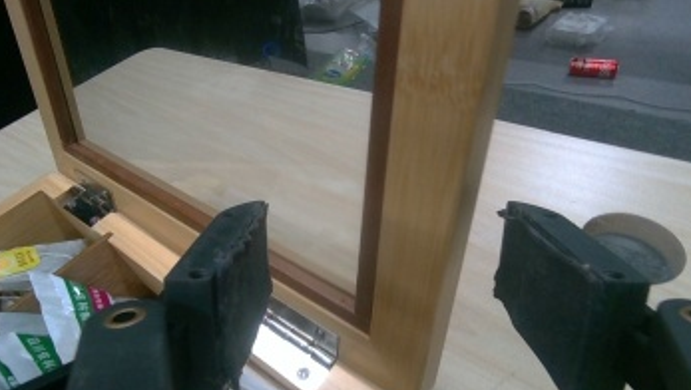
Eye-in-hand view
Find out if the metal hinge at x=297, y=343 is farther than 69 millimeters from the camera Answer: yes
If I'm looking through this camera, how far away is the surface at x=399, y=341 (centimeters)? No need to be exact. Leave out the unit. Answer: 12
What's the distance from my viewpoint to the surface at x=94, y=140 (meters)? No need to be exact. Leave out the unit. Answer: 0.21
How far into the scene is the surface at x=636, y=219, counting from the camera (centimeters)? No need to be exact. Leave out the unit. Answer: 25
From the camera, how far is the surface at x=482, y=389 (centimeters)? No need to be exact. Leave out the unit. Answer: 19
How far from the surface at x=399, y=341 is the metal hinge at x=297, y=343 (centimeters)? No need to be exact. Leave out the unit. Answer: 4
